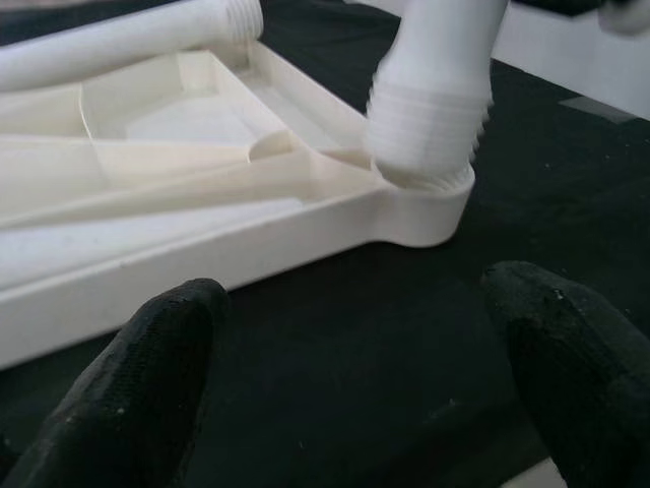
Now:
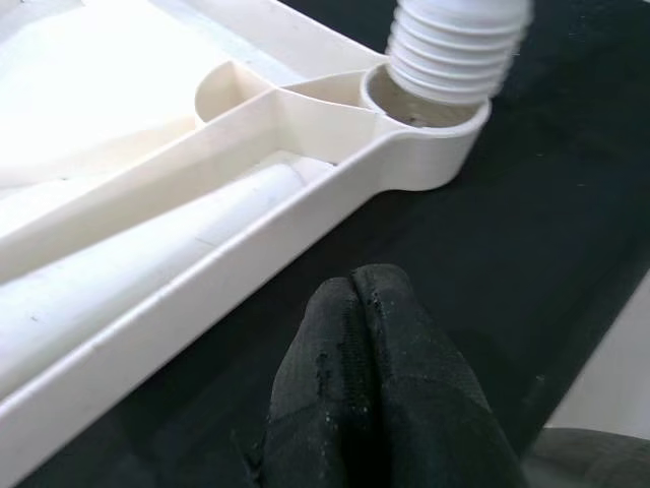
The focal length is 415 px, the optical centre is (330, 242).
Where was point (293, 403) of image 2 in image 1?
on the gripper
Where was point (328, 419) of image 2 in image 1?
on the gripper
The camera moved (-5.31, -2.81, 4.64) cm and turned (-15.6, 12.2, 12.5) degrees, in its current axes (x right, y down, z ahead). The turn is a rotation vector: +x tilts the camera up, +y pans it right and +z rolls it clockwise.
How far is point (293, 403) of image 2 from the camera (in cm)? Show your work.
Same point in image 1: it moves with the camera, so can't triangulate
Estimated depth ≈ 6.1 cm
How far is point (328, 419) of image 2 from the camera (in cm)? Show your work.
Same point in image 1: it moves with the camera, so can't triangulate
Estimated depth ≈ 5.6 cm
